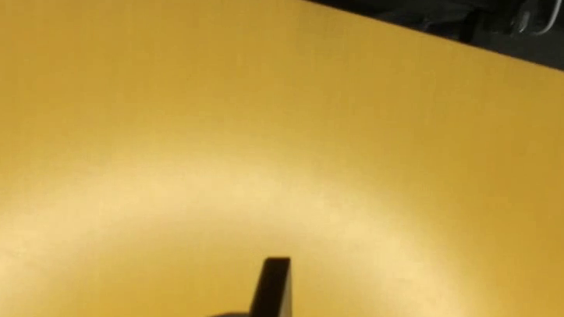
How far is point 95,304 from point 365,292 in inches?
11.46

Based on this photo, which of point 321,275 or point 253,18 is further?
point 321,275

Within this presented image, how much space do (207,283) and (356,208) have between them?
0.182 metres

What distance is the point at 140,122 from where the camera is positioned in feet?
1.927

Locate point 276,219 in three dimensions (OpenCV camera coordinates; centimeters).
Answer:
(-0.5, 6.6, 61.9)

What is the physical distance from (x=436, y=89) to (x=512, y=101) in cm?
9.0

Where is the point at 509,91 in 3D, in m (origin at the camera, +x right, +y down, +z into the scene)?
(0.253, -0.075, 0.622)

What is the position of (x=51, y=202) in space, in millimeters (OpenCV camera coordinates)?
(-225, 45, 588)

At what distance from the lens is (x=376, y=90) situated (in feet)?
1.996

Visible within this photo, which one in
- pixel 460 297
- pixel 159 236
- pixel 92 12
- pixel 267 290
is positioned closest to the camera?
pixel 267 290

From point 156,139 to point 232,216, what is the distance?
111 millimetres

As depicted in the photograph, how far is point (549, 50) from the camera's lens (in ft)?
2.360

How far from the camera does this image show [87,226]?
596 mm

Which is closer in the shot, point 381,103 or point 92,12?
point 92,12

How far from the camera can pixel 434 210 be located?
2.088 feet

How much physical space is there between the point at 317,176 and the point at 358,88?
0.339ft

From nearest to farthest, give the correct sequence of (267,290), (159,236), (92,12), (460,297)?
(267,290) < (92,12) < (159,236) < (460,297)

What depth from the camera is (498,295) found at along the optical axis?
2.175 ft

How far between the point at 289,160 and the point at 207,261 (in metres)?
0.140

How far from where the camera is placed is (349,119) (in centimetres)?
61.0

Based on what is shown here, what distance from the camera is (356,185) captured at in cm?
62.3

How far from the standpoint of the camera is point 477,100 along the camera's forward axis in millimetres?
620

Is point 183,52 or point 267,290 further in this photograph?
point 183,52
